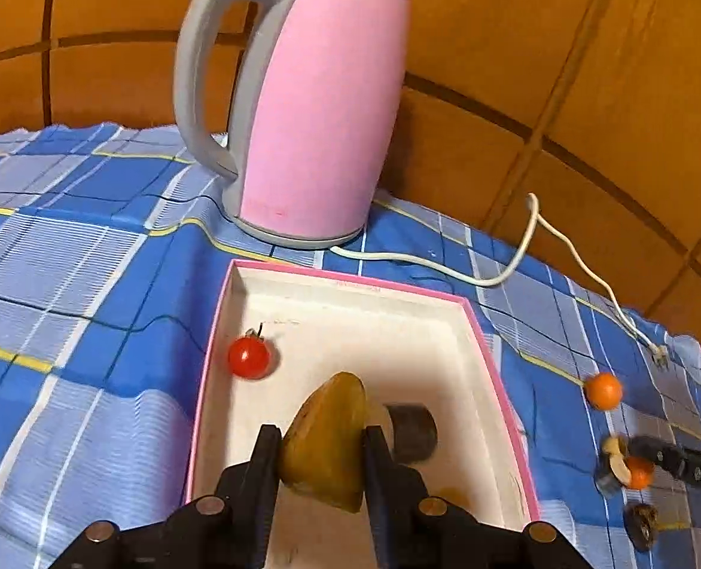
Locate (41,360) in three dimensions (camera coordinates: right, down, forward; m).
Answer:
(-0.199, 0.041, 0.173)

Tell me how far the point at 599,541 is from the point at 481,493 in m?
0.137

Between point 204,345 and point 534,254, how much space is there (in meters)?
0.475

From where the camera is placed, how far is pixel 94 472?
5.37 inches

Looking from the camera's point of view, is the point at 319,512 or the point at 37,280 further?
the point at 37,280

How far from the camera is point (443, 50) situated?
36.4cm

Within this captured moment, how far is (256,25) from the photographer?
21.3cm

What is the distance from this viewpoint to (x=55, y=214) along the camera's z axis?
0.901ft

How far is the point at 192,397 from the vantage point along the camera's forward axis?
17.6cm

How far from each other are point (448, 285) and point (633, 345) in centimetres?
36.5

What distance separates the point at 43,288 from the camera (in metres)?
0.213

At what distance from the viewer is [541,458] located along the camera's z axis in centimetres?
21.6

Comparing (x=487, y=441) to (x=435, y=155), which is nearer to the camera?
(x=487, y=441)

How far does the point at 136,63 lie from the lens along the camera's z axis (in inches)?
15.73

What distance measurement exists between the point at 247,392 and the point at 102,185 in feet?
0.988

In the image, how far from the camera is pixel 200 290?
0.775 ft

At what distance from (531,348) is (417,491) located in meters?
0.302

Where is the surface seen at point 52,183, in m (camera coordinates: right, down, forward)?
(-0.340, -0.136, 0.315)

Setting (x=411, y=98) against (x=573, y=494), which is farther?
(x=411, y=98)

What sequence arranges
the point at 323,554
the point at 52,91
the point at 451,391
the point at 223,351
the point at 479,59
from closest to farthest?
the point at 323,554, the point at 223,351, the point at 451,391, the point at 479,59, the point at 52,91

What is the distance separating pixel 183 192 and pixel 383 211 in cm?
21.5

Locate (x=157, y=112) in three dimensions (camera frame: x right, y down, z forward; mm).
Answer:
(-275, -268, 450)

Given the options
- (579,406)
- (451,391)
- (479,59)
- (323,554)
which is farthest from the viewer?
(479,59)
